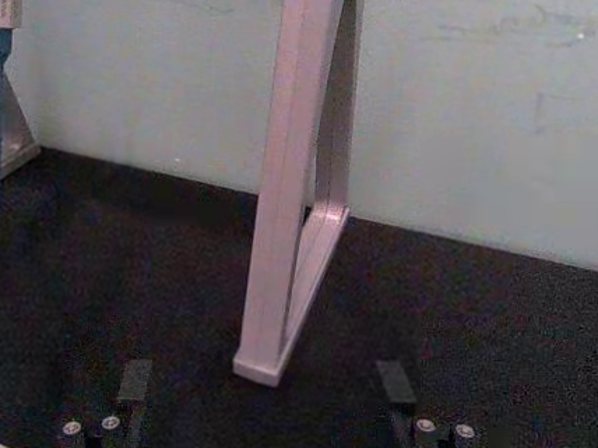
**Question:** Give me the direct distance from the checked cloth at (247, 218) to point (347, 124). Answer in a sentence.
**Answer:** The camera can't see the checked cloth from here.

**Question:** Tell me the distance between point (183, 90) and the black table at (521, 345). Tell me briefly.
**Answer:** Estimated: 29.1 centimeters.

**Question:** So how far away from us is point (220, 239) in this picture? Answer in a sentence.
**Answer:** I'd say 39.2 centimeters.

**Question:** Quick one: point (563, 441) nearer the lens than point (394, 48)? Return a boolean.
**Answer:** true

